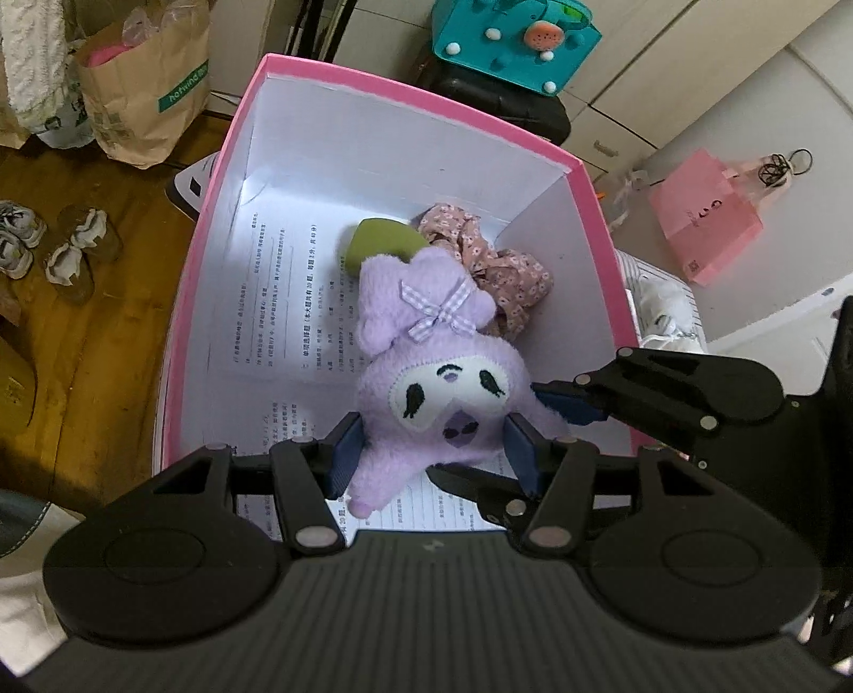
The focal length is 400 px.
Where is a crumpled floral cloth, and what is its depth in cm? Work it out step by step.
Location: (507, 267)
Edge pixels: (416, 227), (531, 309)
Size in pixels = sqrt((531 - 416)**2 + (309 - 227)**2) = 141 px
True size ~ 9.2 cm
Distance = focal length * true size / size in pixels = 400 * 9.2 / 141 = 26.1 cm
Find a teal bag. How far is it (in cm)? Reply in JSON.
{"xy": [512, 37], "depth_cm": 58.1}
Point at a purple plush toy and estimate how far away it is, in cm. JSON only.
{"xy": [442, 373], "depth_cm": 15.6}
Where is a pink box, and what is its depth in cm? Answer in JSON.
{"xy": [415, 94], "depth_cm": 18.3}
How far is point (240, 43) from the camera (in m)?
0.755
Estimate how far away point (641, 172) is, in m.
1.093
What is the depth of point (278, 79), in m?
0.160
